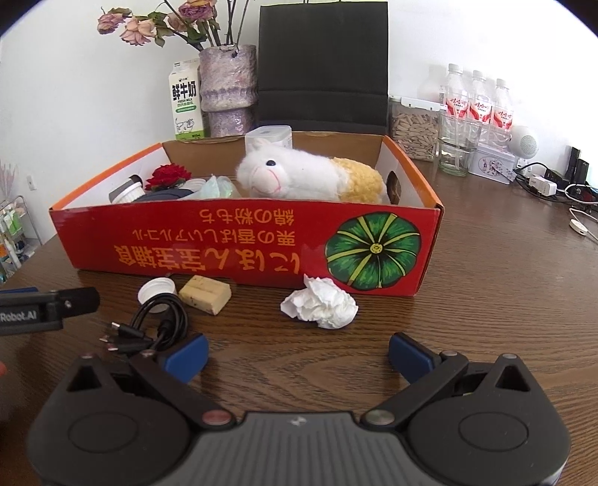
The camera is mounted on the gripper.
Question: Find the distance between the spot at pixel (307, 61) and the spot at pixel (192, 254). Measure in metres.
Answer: 0.463m.

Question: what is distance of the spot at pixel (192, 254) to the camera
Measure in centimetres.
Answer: 18.6cm.

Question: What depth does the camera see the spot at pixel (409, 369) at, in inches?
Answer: 4.3in.

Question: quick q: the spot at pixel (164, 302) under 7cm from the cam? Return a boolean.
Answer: False

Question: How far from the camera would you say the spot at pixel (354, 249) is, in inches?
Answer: 6.6in.

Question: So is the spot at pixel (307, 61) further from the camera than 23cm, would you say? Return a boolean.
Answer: True

